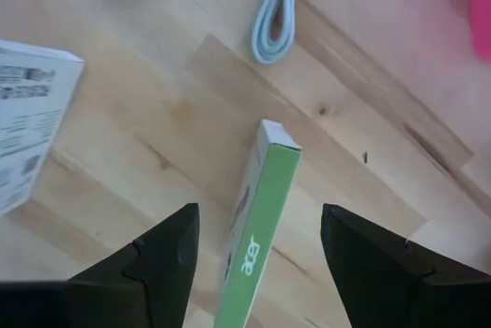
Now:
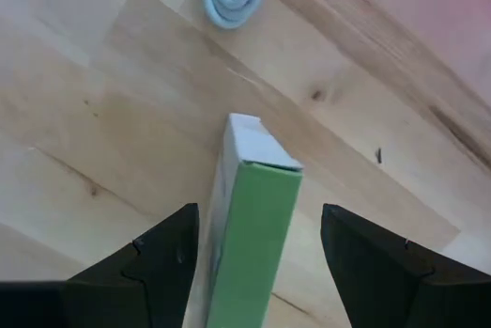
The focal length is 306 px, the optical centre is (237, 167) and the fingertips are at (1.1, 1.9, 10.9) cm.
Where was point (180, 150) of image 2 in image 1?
[226, 143]
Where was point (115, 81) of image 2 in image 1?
[189, 93]
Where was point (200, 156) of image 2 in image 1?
[238, 148]
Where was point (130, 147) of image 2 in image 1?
[192, 137]
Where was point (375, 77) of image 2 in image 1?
[364, 101]
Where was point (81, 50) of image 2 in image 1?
[168, 71]
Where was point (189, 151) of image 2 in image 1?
[231, 144]
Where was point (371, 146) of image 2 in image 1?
[360, 150]
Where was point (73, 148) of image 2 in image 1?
[154, 135]
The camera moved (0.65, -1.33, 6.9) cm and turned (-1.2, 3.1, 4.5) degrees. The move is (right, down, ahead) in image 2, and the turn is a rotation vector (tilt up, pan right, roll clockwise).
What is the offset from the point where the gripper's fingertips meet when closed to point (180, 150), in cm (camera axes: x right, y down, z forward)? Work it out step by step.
In image 1: (226, 143)
Lens distortion: small
Corrected for the turn = (226, 143) rotated by (1.2, -3.1, -4.5) degrees = (207, 138)
Parallax in x = 207 − 180 = 27 px
Pixels from centre = 207 − 237 = -30 px
Depth = (focal length × move right − pixels from centre × move ahead) ÷ parallax = (306 × 0.65 − (-30) × 6.9) ÷ 27 = (198.9 − (-207)) ÷ 27 = 405.9 ÷ 27 = 15.0 cm
Right of the camera = (x − centre x) × depth ÷ focal length = (180 − 237) × 15.0 ÷ 306 = -2.8 cm
Down from the camera = (y − centre y) × depth ÷ focal length = (150 − 167) × 15.0 ÷ 306 = -0.8 cm
Offset = (right, down, depth) − fingertips = (-2.8, -0.8, 15.0) − (1.1, 1.9, 10.9) = (-3.9, -2.7, 4.1) cm
Would the fingertips close on that exact spot? no
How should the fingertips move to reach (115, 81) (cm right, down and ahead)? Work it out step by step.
In image 1: (189, 93)
Lens distortion: small
Corrected for the turn = (189, 93) rotated by (1.2, -3.1, -4.5) degrees = (166, 90)
Parallax in x = 166 − 115 = 51 px
Pixels from centre = 166 − 237 = -71 px
Depth = (focal length × move right − pixels from centre × move ahead) ÷ parallax = (306 × 0.65 − (-71) × 6.9) ÷ 51 = (198.9 − (-489.9)) ÷ 51 = 688.8 ÷ 51 = 13.5 cm
Right of the camera = (x − centre x) × depth ÷ focal length = (115 − 237) × 13.5 ÷ 306 = -5.4 cm
Down from the camera = (y − centre y) × depth ÷ focal length = (81 − 167) × 13.5 ÷ 306 = -3.8 cm
Offset = (right, down, depth) − fingertips = (-5.4, -3.8, 13.5) − (1.1, 1.9, 10.9) = (-6.5, -5.7, 2.6) cm
Would the fingertips close on that exact spot? no
